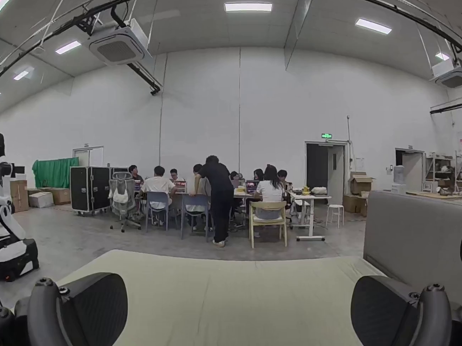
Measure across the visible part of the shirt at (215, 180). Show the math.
Real size ≈ 49.4 cm
Opposite edges: (211, 162), (218, 193)
Apparent size = √((218 - 211)² + (193 - 162)²) = 32 px
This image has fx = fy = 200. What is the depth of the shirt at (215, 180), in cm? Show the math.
Distance from the camera = focal length × real size / apparent size = 200 × 49.4 / 32 = 308.8 cm
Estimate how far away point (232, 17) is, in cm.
443.3
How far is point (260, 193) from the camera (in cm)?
299.6
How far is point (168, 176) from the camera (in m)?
6.106
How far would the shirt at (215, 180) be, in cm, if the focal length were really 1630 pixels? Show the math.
Distance from the camera = focal length × real size / apparent size = 1630 × 49.4 / 32 = 2516.3 cm
